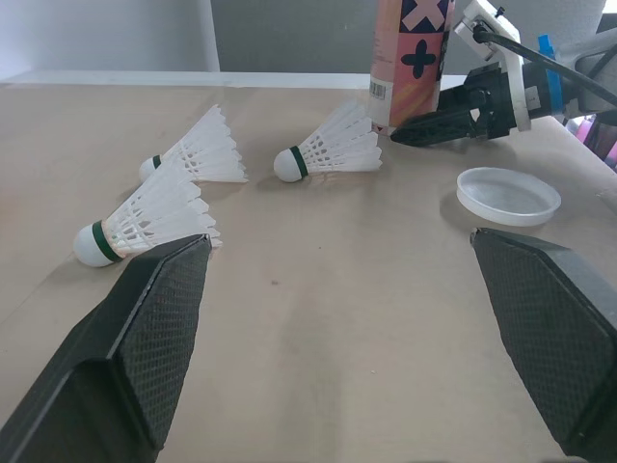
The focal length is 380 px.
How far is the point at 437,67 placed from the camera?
341 mm

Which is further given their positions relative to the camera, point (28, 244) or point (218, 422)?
point (28, 244)

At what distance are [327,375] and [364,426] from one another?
2.6 cm

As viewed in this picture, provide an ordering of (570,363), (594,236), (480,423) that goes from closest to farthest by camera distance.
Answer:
(570,363) < (480,423) < (594,236)

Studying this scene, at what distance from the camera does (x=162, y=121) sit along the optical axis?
0.42 metres

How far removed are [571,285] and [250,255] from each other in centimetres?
18.7

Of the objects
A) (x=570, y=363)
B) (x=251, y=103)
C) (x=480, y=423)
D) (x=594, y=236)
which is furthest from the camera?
(x=251, y=103)

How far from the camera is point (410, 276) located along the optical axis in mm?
212

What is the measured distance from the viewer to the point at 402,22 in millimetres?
323

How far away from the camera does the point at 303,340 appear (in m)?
0.18

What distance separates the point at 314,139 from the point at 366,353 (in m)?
0.18

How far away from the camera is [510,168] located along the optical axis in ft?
1.05

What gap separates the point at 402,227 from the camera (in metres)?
0.25

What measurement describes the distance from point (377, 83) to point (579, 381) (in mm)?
347

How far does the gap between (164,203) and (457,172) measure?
0.764ft

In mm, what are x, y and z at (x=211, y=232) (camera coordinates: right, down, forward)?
(-59, 1, 231)

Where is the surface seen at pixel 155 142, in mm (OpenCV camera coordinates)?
(-151, -88, 374)

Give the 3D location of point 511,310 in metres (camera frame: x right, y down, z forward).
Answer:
(0.044, 0.017, 0.082)

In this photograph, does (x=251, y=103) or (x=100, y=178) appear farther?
(x=251, y=103)

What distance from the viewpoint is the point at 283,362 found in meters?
0.17

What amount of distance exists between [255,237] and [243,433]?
129 millimetres

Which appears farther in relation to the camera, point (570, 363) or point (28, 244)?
point (28, 244)

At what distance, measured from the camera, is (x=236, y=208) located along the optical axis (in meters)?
0.28
